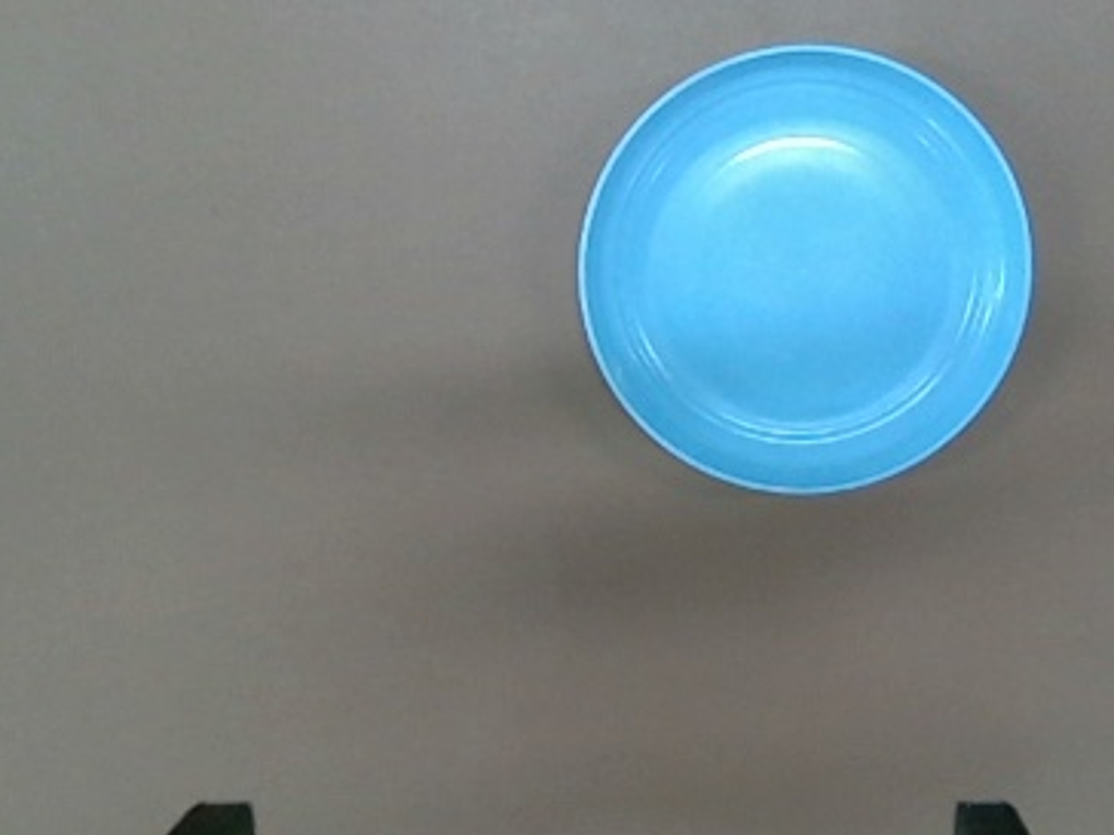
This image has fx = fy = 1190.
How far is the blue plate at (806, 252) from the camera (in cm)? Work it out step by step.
True span: about 19.6 cm
Opposite edges: (579, 269), (1029, 269)
Apparent span = 1029 - 579 = 450 px
Distance from the camera = focal length * true span / apparent span = 1190 * 19.6 / 450 = 51.8 cm
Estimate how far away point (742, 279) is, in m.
0.536
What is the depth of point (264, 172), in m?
0.535
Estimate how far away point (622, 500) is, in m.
0.567
